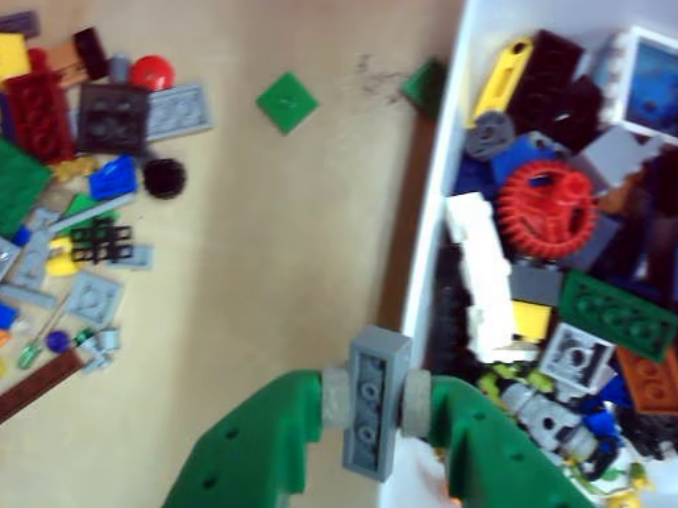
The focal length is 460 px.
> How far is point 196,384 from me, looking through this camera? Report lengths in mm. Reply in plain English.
Somewhere near 232 mm.
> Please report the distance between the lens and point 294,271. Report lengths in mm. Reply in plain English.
Close to 237 mm.
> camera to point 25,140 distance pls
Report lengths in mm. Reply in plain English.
About 227 mm.
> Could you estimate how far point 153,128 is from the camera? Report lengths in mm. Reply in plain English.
About 238 mm.
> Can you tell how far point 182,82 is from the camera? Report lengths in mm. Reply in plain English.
Approximately 242 mm.
